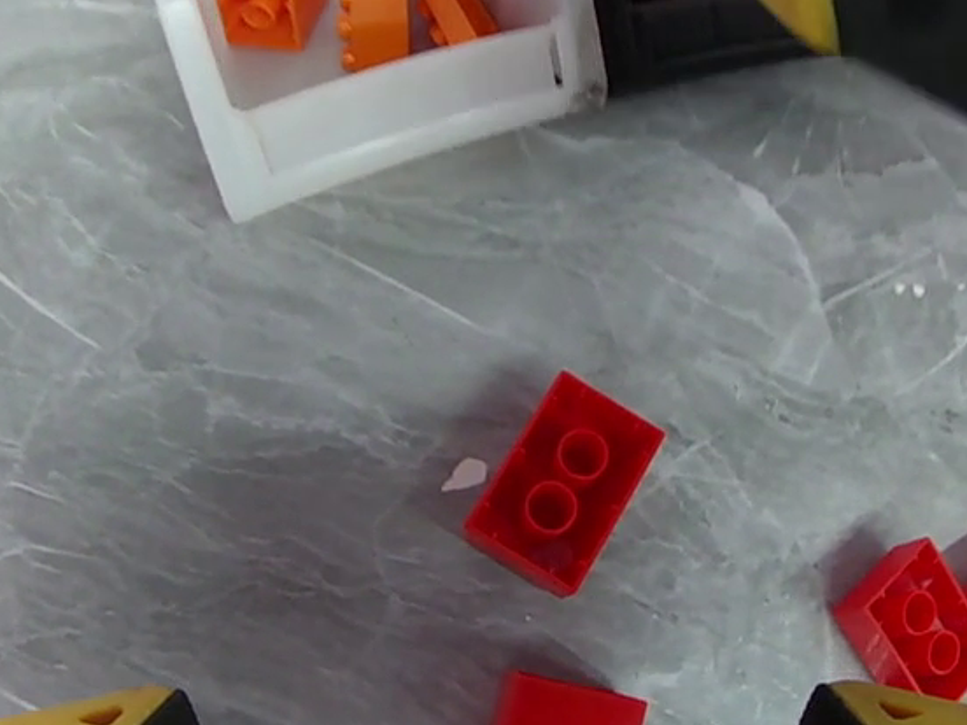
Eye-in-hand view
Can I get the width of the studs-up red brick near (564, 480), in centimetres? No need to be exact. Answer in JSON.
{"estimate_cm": 3}
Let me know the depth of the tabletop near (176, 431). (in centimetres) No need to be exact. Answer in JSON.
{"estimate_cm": 20}
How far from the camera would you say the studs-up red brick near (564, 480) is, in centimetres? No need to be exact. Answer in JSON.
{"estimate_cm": 18}
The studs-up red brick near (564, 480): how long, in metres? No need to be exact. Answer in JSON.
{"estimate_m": 0.05}
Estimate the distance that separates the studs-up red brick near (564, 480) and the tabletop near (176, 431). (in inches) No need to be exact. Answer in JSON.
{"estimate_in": 4}
